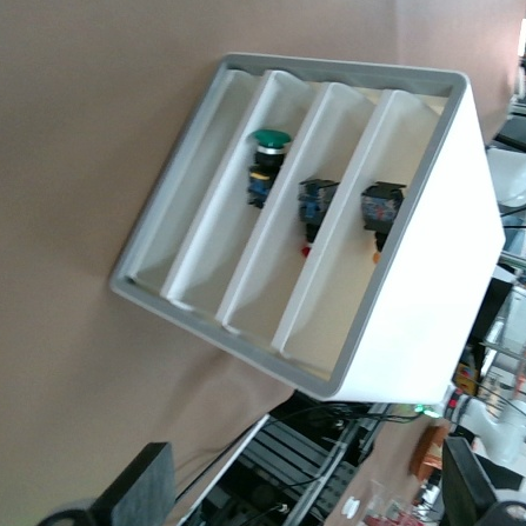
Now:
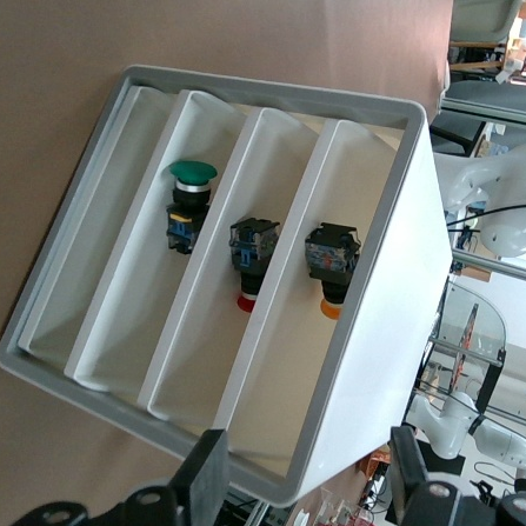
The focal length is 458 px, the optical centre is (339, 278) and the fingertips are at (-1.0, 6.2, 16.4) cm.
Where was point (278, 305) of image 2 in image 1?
[333, 250]
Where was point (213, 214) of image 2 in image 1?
[284, 171]
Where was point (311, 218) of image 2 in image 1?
[367, 176]
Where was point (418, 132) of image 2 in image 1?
[460, 96]
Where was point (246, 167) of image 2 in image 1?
[315, 134]
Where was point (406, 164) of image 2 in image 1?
[449, 123]
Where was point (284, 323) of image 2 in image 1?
[339, 271]
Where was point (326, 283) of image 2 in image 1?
[378, 233]
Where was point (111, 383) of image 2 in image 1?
[195, 307]
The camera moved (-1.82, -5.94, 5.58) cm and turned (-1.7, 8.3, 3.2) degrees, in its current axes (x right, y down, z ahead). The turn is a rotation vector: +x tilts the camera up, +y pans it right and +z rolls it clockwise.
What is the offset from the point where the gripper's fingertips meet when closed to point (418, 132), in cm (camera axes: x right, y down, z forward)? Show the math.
Same point in image 1: (460, 96)
Lens distortion: small
With the camera's turn undone = (460, 96) rotated by (1.7, -8.3, -3.2) degrees = (382, 80)
Shift in y = 80 − 132 = -52 px
Pixels from centre = 80 − 278 = -198 px
Depth = (focal length × move down − pixels from centre × move ahead) ÷ shift = (458 × (-5.94) − (-198) × 5.58) ÷ (-52) = (-2720.52 − (-1104.84)) ÷ (-52) = -1615.68 ÷ (-52) = 31.1 cm
Right of the camera = (x − centre x) × depth ÷ focal length = (418 − 339) × 31.1 ÷ 458 = 5.4 cm
Down from the camera = (y − centre y) × depth ÷ focal length = (132 − 278) × 31.1 ÷ 458 = -9.9 cm
From the fingertips = (right, down, depth) − fingertips = (5.4, -9.9, 31.1) − (-1.0, 6.2, 16.4) = (6.4, -16.1, 14.7) cm
Would closing now pinch that exact spot? no
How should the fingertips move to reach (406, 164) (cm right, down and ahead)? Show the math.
Same point in image 1: (449, 123)
Lens distortion: small
With the camera's turn undone = (449, 123) rotated by (1.7, -8.3, -3.2) degrees = (373, 107)
Shift in y = 107 − 164 = -57 px
Pixels from centre = 107 − 278 = -171 px
Depth = (focal length × move down − pixels from centre × move ahead) ÷ shift = (458 × (-5.94) − (-171) × 5.58) ÷ (-57) = (-2720.52 − (-954.18)) ÷ (-57) = -1766.34 ÷ (-57) = 31.0 cm
Right of the camera = (x − centre x) × depth ÷ focal length = (406 − 339) × 31.0 ÷ 458 = 4.5 cm
Down from the camera = (y − centre y) × depth ÷ focal length = (164 − 278) × 31.0 ÷ 458 = -7.7 cm
From the fingertips = (right, down, depth) − fingertips = (4.5, -7.7, 31.0) − (-1.0, 6.2, 16.4) = (5.5, -13.9, 14.6) cm
Would closing now pinch that exact spot? no
